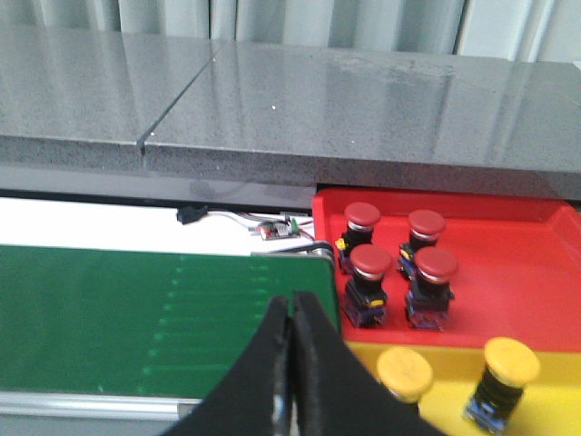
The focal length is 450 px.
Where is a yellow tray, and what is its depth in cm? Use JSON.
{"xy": [547, 411], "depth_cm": 36.8}
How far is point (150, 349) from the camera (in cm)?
31.9
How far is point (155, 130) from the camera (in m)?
0.59
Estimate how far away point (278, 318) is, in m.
0.10
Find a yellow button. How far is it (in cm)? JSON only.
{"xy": [511, 361], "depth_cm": 31.8}
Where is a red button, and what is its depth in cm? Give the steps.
Pixel: (364, 213)
Edge pixels: (345, 214), (379, 214)
Size in pixels = 379 - 345 = 34 px
True size ≈ 3.6 cm
Depth = focal length × true size / size in pixels = 450 × 3.6 / 34 = 47.6 cm
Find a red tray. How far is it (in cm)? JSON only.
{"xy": [515, 247], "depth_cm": 54.9}
